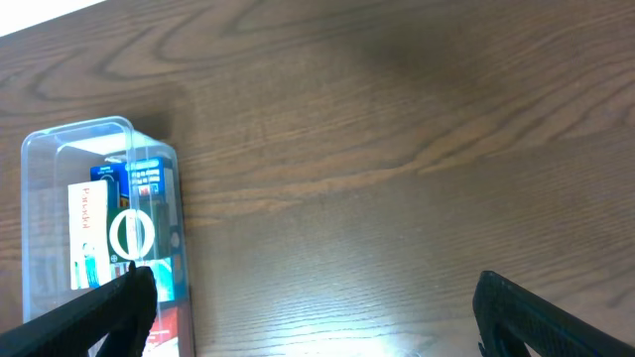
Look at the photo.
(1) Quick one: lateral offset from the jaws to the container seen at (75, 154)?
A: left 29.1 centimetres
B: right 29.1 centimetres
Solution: A: left 29.1 centimetres
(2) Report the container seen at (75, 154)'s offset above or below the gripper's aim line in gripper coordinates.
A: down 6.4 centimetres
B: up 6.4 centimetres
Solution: A: down 6.4 centimetres
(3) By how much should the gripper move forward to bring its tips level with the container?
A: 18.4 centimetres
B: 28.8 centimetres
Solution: B: 28.8 centimetres
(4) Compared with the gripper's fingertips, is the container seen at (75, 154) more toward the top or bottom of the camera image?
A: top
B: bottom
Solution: A: top
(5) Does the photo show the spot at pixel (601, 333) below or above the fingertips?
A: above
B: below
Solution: B: below
